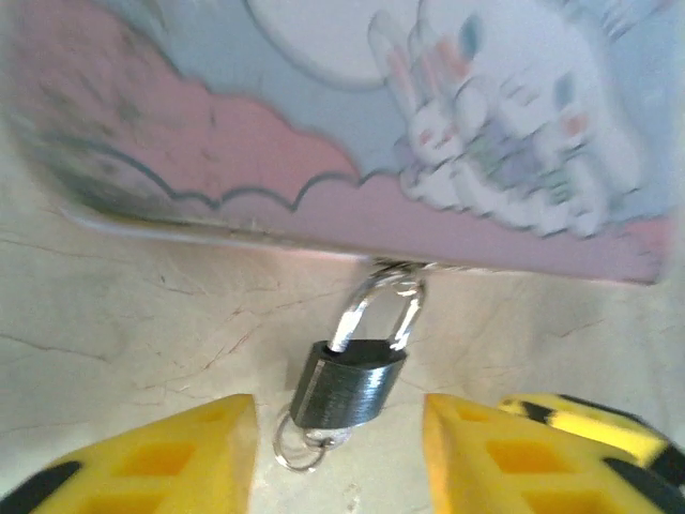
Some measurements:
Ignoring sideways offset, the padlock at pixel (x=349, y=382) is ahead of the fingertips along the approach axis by 3 cm.
